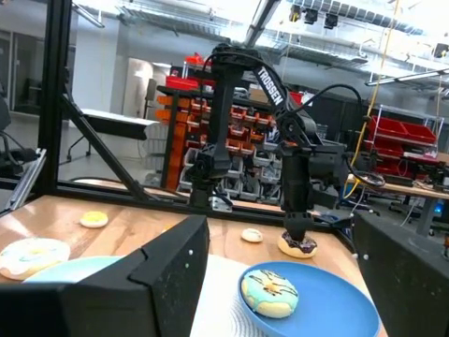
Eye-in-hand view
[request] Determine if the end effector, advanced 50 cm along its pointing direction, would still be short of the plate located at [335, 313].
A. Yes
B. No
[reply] B
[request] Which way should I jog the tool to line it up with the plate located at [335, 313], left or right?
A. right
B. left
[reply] A
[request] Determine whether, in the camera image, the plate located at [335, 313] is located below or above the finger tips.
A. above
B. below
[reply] B
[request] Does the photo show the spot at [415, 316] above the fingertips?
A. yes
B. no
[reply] B
